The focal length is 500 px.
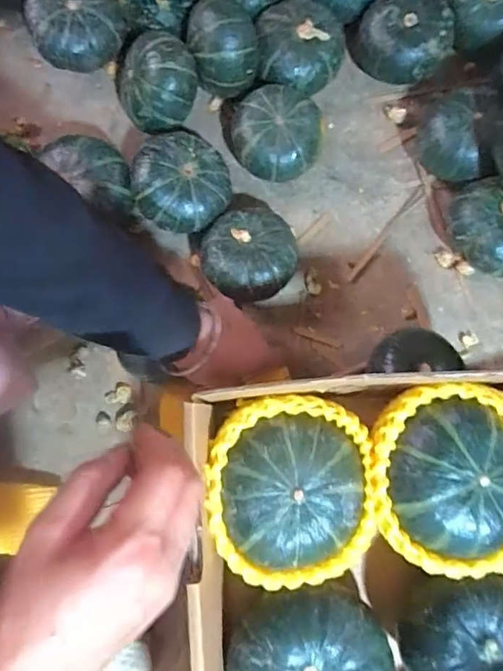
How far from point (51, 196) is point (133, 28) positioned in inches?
13.96

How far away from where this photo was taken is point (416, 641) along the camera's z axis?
0.329 meters

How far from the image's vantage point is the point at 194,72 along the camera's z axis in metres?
0.487

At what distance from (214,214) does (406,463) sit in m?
0.300

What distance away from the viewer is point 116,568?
0.208 m

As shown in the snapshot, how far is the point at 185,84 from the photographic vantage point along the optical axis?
488mm

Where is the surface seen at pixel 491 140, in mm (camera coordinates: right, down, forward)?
(223, -181, 453)

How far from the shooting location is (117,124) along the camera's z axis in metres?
0.561

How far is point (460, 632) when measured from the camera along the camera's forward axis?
317mm

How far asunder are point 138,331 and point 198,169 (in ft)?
0.706

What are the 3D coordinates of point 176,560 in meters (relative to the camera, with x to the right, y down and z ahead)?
(-0.035, 0.106, 0.236)

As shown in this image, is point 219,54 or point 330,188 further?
point 330,188

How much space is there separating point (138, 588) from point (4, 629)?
55mm

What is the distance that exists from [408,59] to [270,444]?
0.434 meters

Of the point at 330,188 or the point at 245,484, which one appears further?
the point at 330,188

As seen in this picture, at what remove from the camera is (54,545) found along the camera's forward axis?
8.62 inches

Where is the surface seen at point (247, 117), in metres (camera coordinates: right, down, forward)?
(-0.004, -0.223, 0.503)

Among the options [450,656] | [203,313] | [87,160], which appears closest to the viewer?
[450,656]

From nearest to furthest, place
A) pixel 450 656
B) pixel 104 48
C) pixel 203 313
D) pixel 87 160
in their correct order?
pixel 450 656 → pixel 203 313 → pixel 87 160 → pixel 104 48

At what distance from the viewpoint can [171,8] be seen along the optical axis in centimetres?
51.7

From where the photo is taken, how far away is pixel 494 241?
0.473m

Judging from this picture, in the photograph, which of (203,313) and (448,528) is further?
(203,313)

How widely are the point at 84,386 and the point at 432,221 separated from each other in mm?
411
